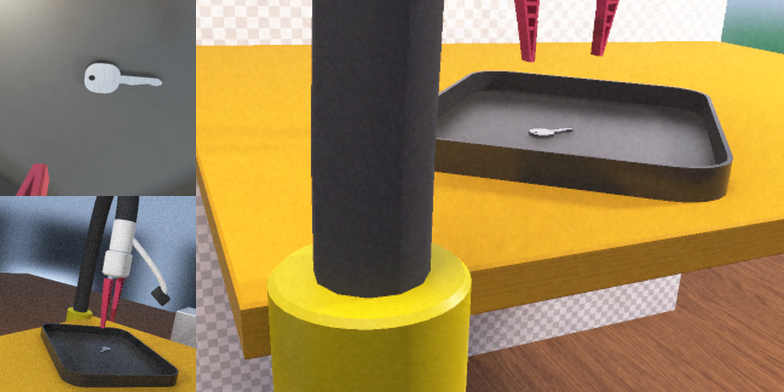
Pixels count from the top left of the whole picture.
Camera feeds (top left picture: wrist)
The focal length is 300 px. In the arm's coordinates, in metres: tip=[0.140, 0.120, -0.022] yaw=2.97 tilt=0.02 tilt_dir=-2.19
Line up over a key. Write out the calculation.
Key: at (113, 77)
Going straight down, the gripper lands at: (126, 81)
Gap right in the picture ≈ -0.009 m
Gap up in the picture ≈ 0.006 m
Picture right, in the arm's axes = (cos(yaw), sin(yaw)) = (cos(2.97), sin(2.97)) = (-0.985, 0.171)
Picture up, in the arm's axes = (-sin(yaw), cos(yaw)) = (-0.171, -0.985)
Move = gap right × picture right + gap up × picture up = -0.009 × (-0.985, 0.171) + 0.006 × (-0.171, -0.985) = (0.008, -0.007) m
Target = tip + move = (0.140, 0.120) + (0.008, -0.007) = (0.148, 0.113) m
Distance to move = √(0.008² + (-0.007)²) = 0.011 m
Lined up to begin with (within 0.02 m)? 0.011 < 0.02, so yes
